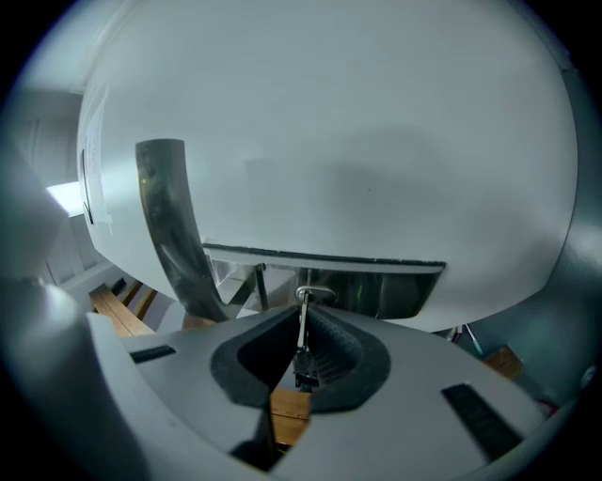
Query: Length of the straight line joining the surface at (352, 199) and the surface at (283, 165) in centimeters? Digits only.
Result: 5.5
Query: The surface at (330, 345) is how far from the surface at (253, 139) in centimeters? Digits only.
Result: 15.1
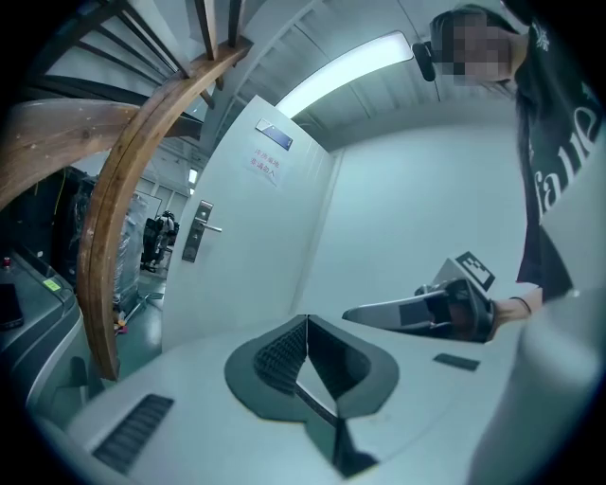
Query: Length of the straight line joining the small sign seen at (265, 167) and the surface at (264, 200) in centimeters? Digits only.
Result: 22.6
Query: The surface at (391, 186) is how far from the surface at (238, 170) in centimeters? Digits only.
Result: 100.8
